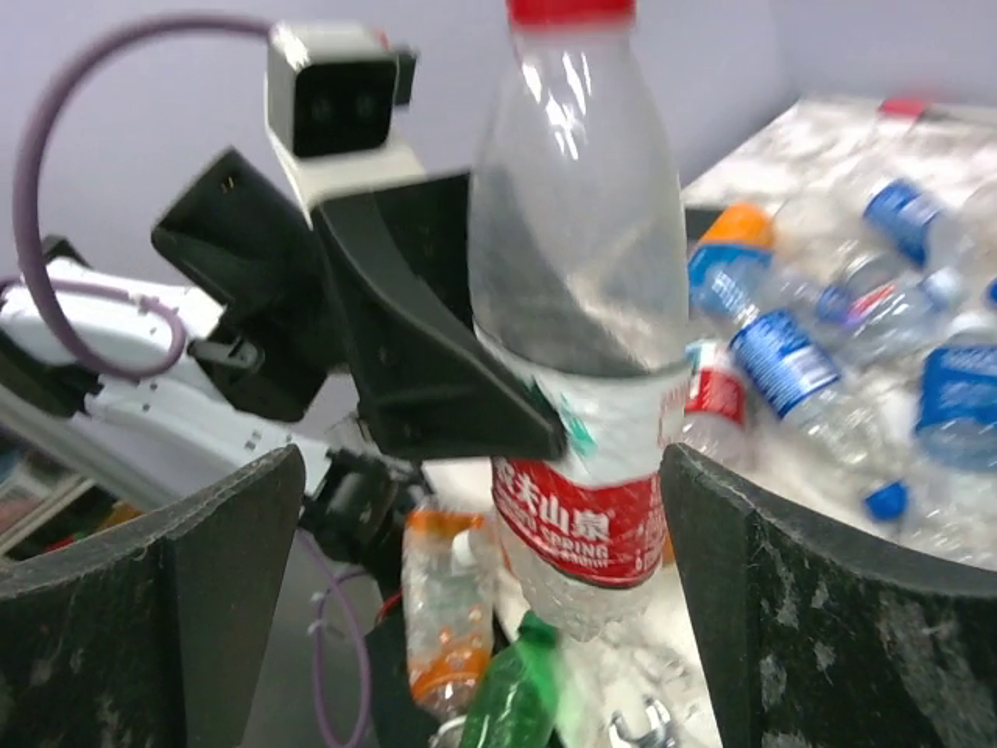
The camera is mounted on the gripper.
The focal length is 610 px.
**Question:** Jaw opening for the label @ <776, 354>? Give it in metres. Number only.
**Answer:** 0.05

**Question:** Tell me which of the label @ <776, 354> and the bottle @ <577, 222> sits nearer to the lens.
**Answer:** bottle

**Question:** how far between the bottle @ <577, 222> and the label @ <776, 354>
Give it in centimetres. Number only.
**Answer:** 38

